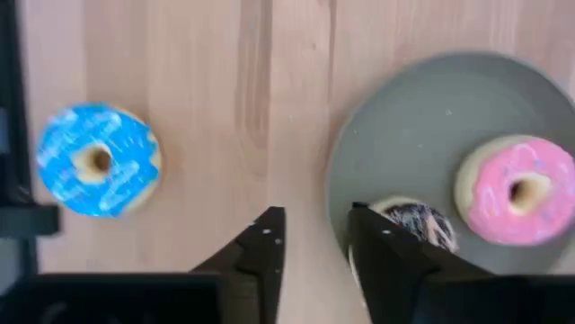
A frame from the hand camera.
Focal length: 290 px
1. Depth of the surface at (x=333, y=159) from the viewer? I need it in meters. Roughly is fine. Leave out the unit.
0.22
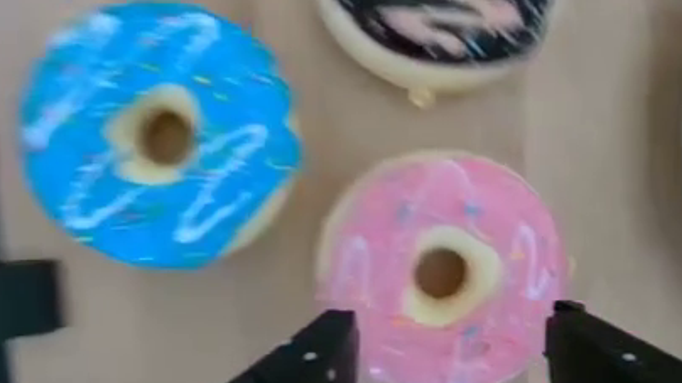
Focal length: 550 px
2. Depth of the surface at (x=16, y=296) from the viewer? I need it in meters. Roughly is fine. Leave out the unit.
0.20
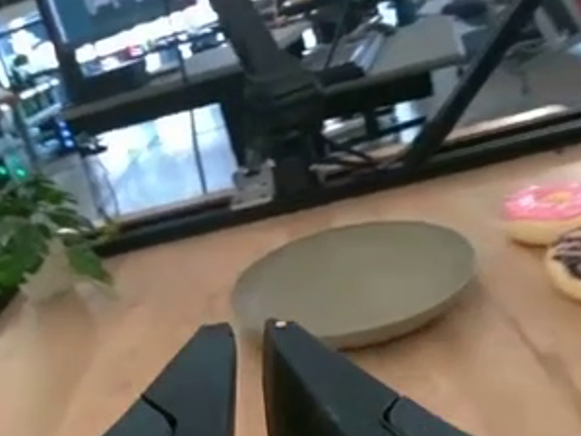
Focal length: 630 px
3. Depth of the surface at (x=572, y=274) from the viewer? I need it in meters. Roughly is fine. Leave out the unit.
0.45
